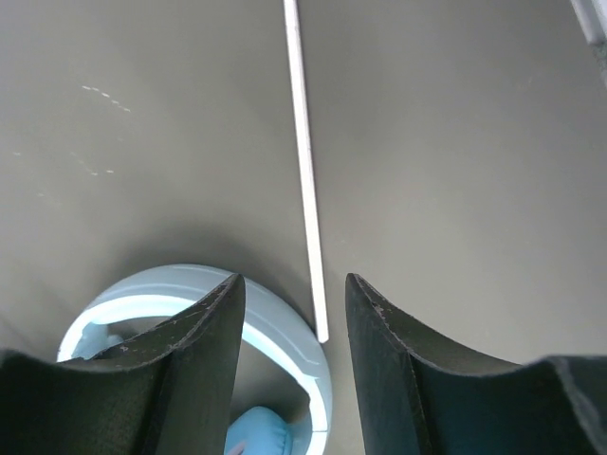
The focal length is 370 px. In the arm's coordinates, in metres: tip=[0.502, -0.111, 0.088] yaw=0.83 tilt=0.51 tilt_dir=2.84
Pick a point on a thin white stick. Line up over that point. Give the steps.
Thin white stick: at (291, 18)
Where the gripper would land: (323, 220)
Error right in the picture ≈ -0.016 m
Error up in the picture ≈ 0.099 m
Picture right, in the arm's axes = (cos(yaw), sin(yaw)) = (cos(0.83), sin(0.83)) = (0.675, 0.738)
Picture up, in the arm's axes = (-sin(yaw), cos(yaw)) = (-0.738, 0.675)
Move = error right × picture right + error up × picture up = -0.016 × (0.675, 0.738) + 0.099 × (-0.738, 0.675) = (-0.084, 0.055) m
New position = tip + move = (0.502, -0.111) + (-0.084, 0.055) = (0.418, -0.056) m
Length of the move = √((-0.084)² + 0.055²) = 0.100 m
Lined up already (within 0.02 m)? 0.100 ≥ 0.02, so no
